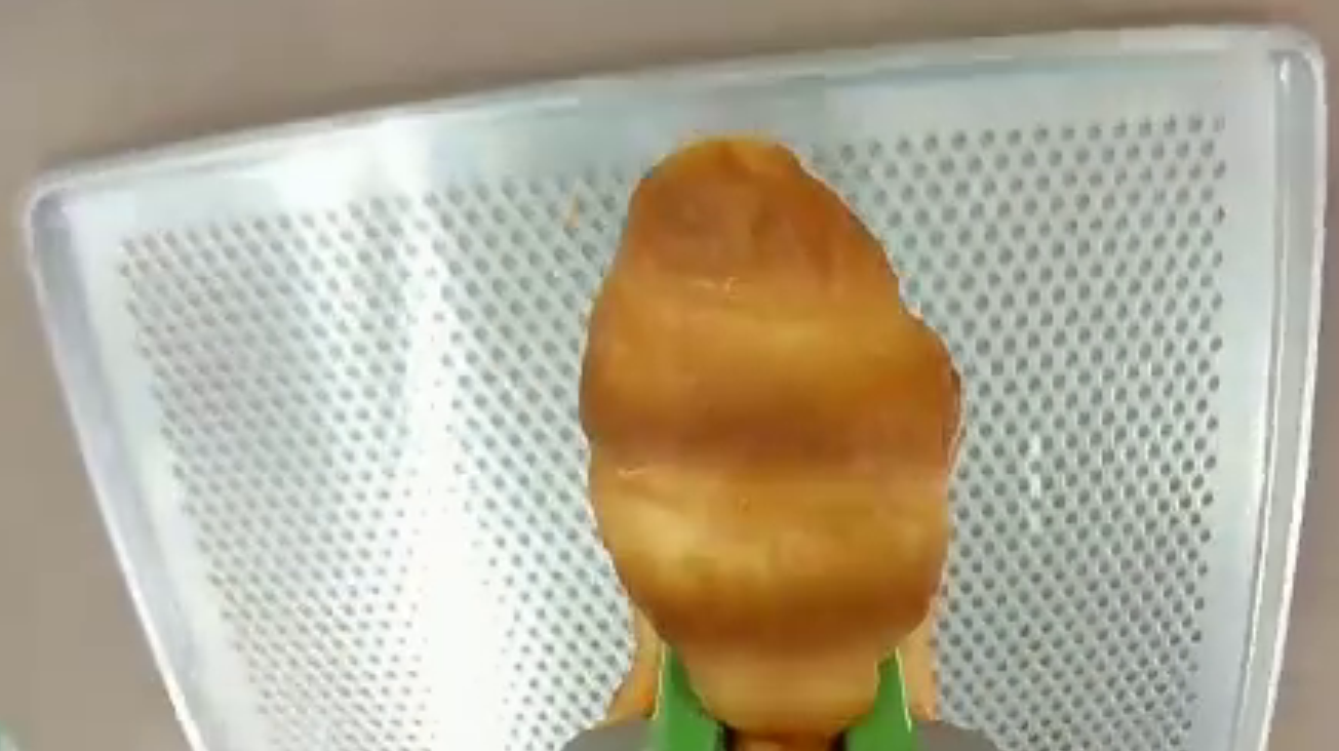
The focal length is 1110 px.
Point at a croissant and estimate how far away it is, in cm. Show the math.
Pixel: (764, 404)
Edge pixels: (626, 584), (937, 584)
Size in the image = 937 - 626 = 311 px
Actual size ≈ 3.4 cm
Distance from the camera = focal length × actual size / size in the image = 1110 × 3.4 / 311 = 12.1 cm
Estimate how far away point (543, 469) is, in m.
0.34
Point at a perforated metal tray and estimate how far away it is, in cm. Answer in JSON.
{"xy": [315, 324], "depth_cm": 32.4}
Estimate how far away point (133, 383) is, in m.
0.33
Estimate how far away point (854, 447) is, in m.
0.11
